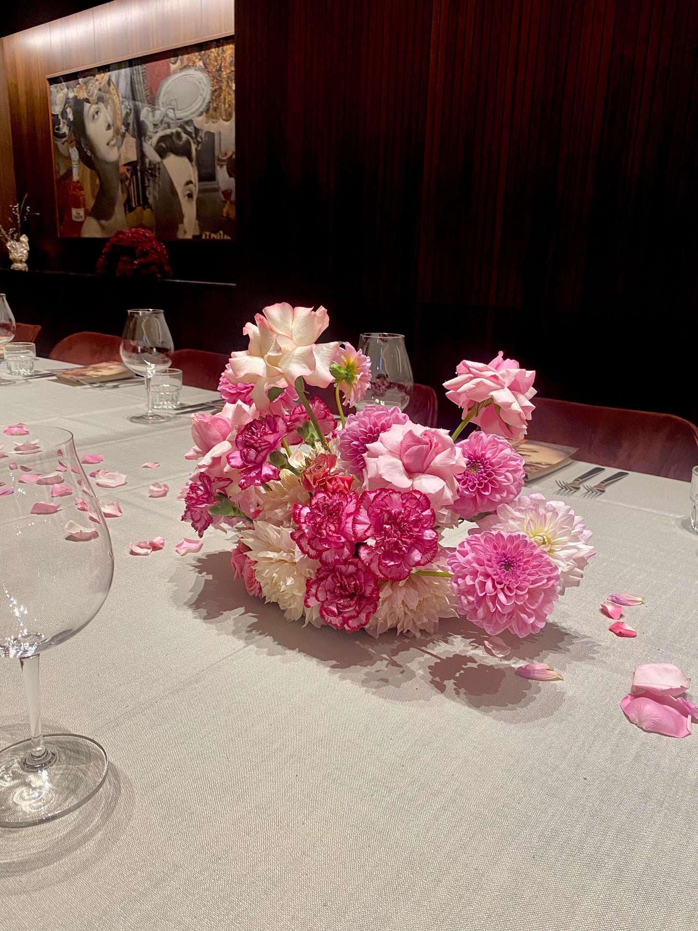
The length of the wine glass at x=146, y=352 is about 0.7 ft.
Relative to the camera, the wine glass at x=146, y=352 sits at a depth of 6.4 ft.
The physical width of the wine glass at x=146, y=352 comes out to 0.3 ft.
